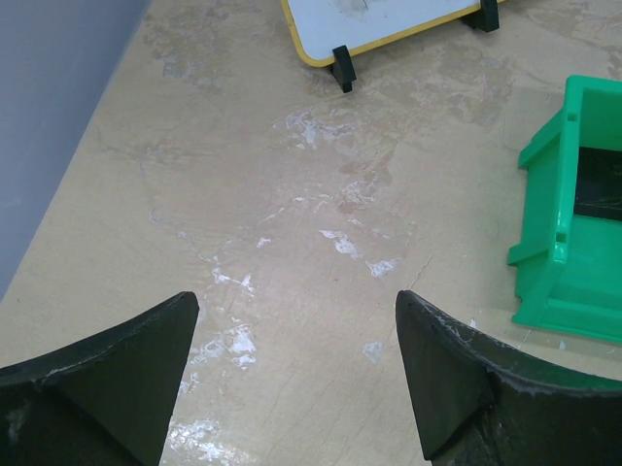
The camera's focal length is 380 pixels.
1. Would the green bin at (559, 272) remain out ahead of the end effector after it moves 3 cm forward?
Yes
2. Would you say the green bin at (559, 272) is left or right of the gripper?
Right
